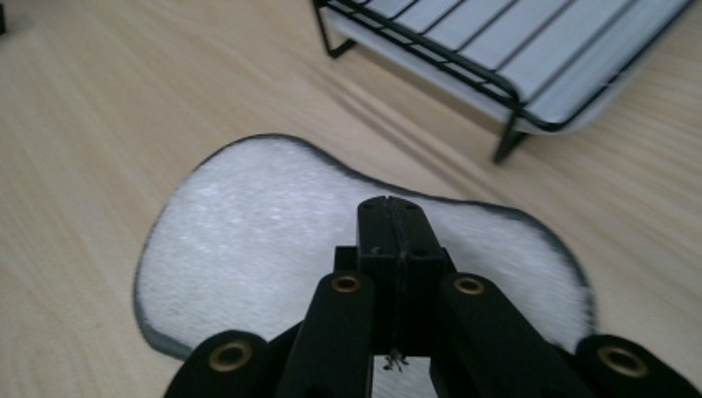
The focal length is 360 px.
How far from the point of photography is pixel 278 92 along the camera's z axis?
7.60 inches

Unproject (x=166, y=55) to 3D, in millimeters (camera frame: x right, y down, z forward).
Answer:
(-113, -88, 220)

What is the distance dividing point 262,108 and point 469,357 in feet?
0.542

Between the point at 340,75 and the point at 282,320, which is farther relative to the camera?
the point at 340,75

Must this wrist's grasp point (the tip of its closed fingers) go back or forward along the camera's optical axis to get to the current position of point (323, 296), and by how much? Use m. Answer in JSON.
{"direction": "back", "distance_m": 0.046}

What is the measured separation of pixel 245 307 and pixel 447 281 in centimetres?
9.7

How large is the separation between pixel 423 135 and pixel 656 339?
11.4 cm

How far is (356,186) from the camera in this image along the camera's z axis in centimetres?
16.1

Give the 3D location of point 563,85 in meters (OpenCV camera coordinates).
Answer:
(0.079, -0.042, 0.133)

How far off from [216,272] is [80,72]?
0.175m

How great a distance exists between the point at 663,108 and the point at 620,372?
6.25 inches

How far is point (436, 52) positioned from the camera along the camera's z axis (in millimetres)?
131

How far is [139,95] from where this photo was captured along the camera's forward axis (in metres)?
0.207

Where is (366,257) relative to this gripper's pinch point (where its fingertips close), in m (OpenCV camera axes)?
(-0.005, 0.006, -0.036)

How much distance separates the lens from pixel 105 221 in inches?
6.73

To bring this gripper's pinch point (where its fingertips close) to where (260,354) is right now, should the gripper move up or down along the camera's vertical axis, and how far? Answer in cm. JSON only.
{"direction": "down", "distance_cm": 1.7}

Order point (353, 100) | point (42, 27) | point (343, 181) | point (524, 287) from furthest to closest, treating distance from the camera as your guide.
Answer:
point (42, 27), point (353, 100), point (343, 181), point (524, 287)

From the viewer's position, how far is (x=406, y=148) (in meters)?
0.166

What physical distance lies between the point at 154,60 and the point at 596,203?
247 mm

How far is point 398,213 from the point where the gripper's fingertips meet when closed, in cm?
1.9

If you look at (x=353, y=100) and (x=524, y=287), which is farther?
(x=353, y=100)

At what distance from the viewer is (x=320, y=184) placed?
0.536ft

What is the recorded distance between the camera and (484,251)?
0.462 ft

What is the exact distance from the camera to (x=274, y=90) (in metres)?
0.194

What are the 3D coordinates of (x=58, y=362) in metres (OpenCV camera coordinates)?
(-0.117, 0.066, 0.143)

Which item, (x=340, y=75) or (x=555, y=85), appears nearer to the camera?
(x=555, y=85)

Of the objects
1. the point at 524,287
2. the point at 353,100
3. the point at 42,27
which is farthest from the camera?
the point at 42,27
